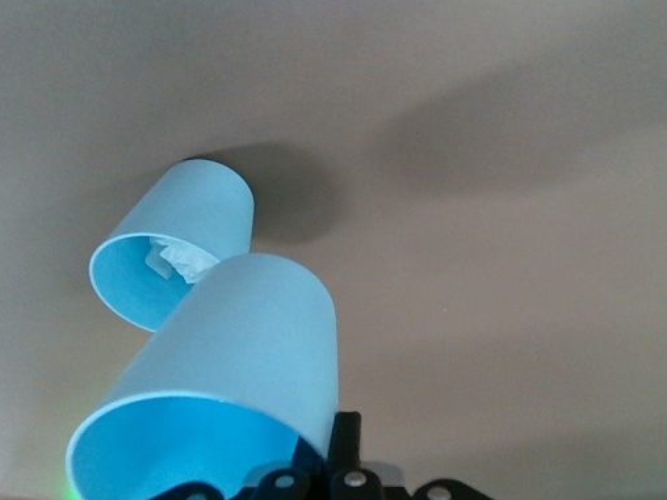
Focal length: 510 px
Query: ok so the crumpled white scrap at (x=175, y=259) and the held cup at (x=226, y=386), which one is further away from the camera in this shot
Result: the crumpled white scrap
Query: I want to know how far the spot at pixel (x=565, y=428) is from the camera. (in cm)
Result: 47.4 cm
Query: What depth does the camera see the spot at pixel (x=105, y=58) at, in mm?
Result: 272 mm
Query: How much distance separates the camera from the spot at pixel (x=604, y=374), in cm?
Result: 41.3 cm
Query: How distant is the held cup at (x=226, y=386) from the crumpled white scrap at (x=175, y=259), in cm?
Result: 17.0 cm
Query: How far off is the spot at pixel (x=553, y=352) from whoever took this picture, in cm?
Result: 40.1 cm
